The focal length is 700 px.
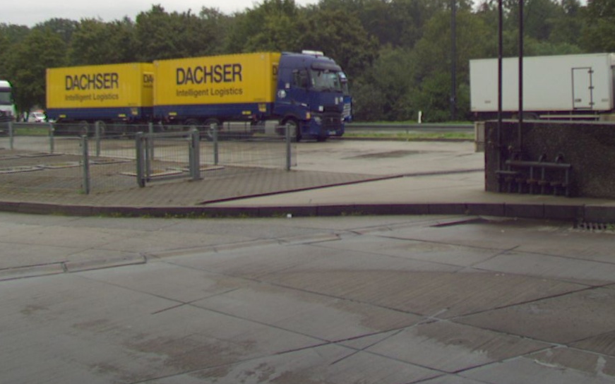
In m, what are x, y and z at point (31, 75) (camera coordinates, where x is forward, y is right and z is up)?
(68.75, -26.63, 10.93)

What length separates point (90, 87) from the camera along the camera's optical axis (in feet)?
127

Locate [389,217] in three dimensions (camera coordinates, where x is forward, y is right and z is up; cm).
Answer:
(948, 110, -32)

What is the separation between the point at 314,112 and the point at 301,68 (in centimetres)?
197

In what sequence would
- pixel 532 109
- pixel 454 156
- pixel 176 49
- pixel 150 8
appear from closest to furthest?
pixel 454 156
pixel 532 109
pixel 176 49
pixel 150 8

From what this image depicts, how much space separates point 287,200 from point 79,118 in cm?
3197

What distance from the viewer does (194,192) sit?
11466 mm

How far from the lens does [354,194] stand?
10935 millimetres

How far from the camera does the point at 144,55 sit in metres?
60.0

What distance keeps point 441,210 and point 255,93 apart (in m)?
23.2

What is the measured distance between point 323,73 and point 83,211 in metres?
21.5

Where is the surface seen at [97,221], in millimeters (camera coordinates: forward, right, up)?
(10034, -2901, -368)

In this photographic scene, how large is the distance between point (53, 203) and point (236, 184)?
9.72 feet

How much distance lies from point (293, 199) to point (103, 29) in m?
60.1

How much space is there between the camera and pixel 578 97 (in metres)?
35.1

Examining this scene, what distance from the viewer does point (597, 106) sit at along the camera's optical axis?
34668 millimetres

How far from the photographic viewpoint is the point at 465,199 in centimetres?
1003

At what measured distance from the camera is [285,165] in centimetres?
1464

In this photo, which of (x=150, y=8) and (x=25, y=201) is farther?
(x=150, y=8)

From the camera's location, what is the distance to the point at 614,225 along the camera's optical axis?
346 inches

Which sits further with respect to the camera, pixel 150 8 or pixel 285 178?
pixel 150 8

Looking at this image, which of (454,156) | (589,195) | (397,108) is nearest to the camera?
(589,195)

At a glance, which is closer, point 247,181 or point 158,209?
point 158,209
